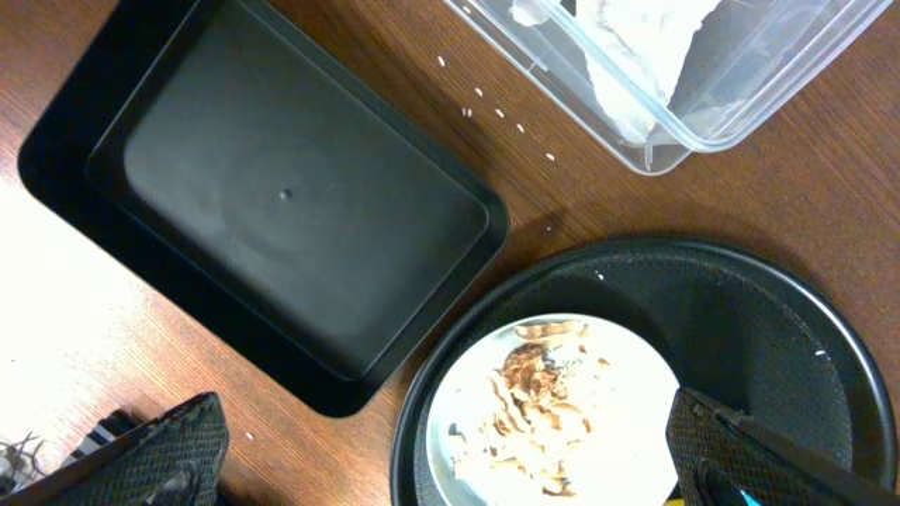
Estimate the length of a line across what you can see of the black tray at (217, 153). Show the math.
Real size ≈ 27.9 cm
Edge pixels: (88, 52), (438, 318)
Apparent size = √((438 − 88)² + (318 − 52)²) = 440 px
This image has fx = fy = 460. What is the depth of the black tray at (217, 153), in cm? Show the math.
Distance = focal length × real size / apparent size = 460 × 27.9 / 440 = 29.2 cm
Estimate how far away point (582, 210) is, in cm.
32.6
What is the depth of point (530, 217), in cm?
32.7
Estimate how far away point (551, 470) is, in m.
0.340
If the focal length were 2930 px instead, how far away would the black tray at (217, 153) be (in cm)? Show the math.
Distance = focal length × real size / apparent size = 2930 × 27.9 / 440 = 185.8 cm
